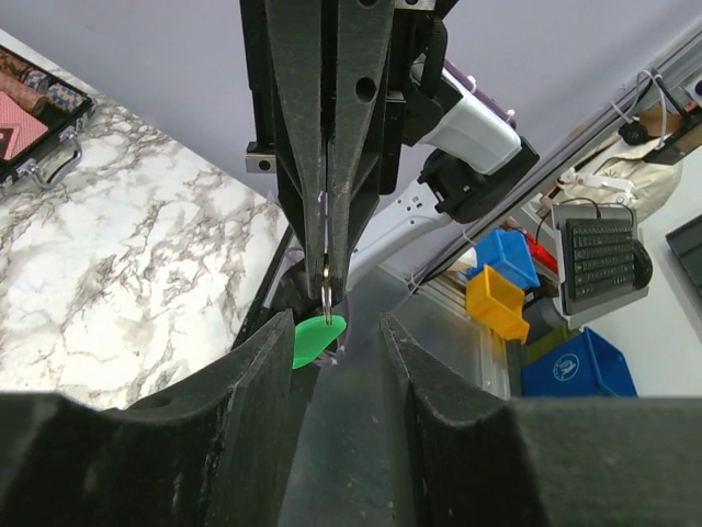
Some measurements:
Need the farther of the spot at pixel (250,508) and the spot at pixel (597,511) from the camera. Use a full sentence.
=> Of the spot at pixel (250,508) and the spot at pixel (597,511), the more remote from the camera is the spot at pixel (250,508).
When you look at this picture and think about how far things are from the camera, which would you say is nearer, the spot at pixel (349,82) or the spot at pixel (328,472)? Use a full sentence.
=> Of the spot at pixel (349,82) and the spot at pixel (328,472), the lower depth value goes to the spot at pixel (349,82).
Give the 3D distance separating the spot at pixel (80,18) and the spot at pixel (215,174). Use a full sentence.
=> In the real scene, the spot at pixel (80,18) and the spot at pixel (215,174) are separated by 337 millimetres, point to point.
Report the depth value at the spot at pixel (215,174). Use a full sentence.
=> From where the picture was taken, the spot at pixel (215,174) is about 829 millimetres away.
